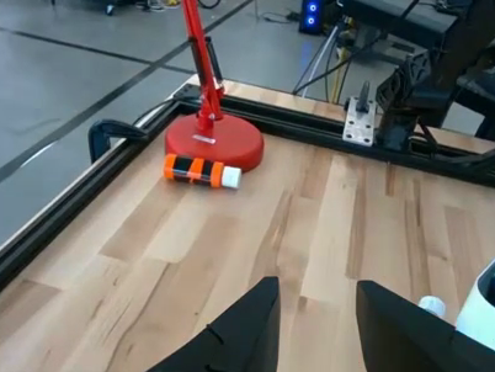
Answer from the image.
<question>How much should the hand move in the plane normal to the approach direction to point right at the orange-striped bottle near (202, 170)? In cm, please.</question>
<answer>It's 11.7 cm left and 5.5 cm down.</answer>
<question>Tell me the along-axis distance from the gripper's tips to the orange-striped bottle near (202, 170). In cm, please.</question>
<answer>Around 41.7 cm forward.</answer>
